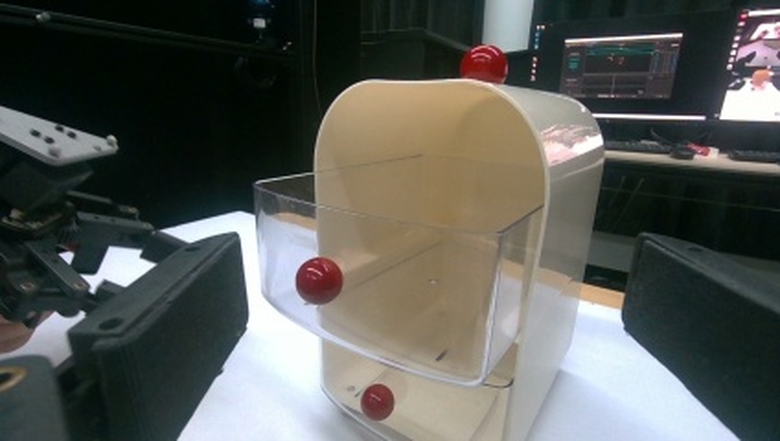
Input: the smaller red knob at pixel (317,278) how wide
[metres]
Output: 0.017 metres.
